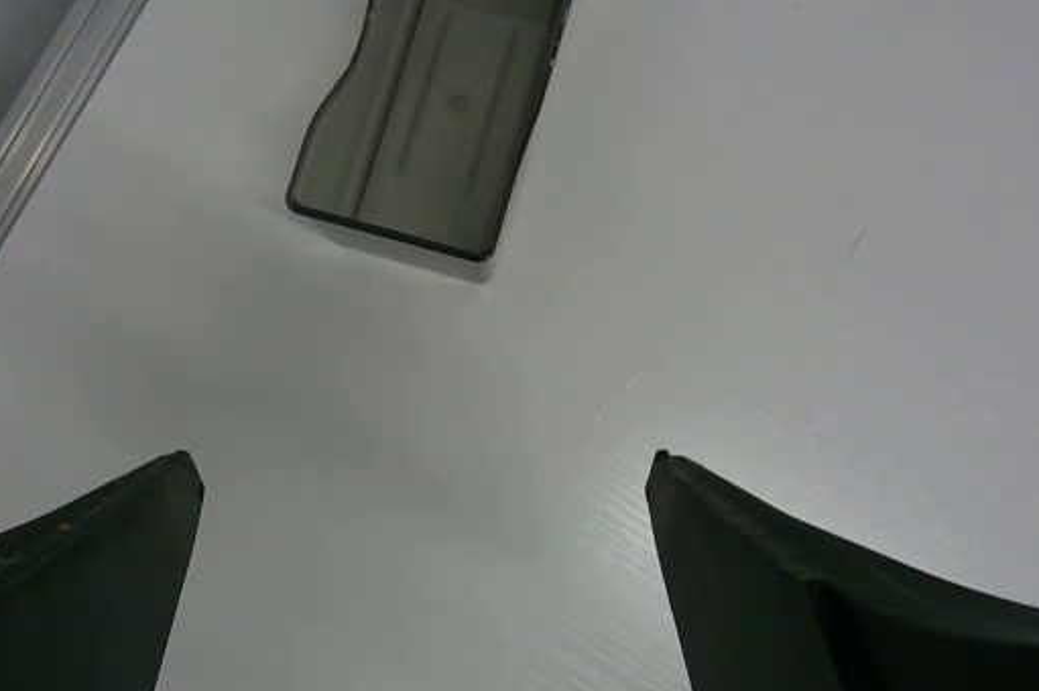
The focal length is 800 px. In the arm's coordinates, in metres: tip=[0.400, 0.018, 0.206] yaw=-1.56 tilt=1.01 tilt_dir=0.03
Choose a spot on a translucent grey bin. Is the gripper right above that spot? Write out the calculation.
Translucent grey bin: pixel (413, 147)
Where the gripper would land: (454, 476)
Gap right in the image ~ -0.016 m
Gap up in the image ~ 0.146 m
Image right, in the arm's axes = (cos(yaw), sin(yaw)) = (cos(-1.56), sin(-1.56)) = (0.011, -1.000)
Image up, in the arm's axes = (-sin(yaw), cos(yaw)) = (1.000, 0.011)
Move = gap right * image right + gap up * image up = -0.016 * (0.011, -1.000) + 0.146 * (1.000, 0.011) = (0.146, 0.018) m
Goal = tip + move = (0.400, 0.018) + (0.146, 0.018) = (0.546, 0.036) m
Length of the move = sqrt(0.146**2 + 0.018**2) = 0.147 m
Lined up (within 0.02 m)? 0.147 >= 0.02, so no
